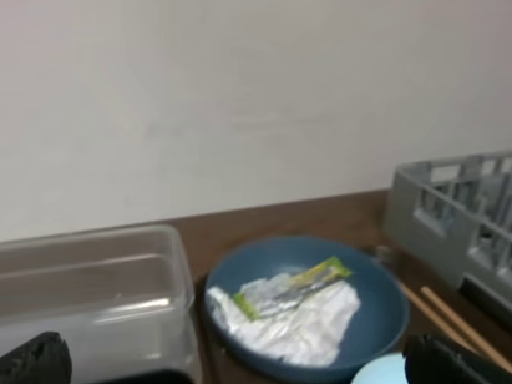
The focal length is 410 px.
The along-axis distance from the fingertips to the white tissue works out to 9 inches.
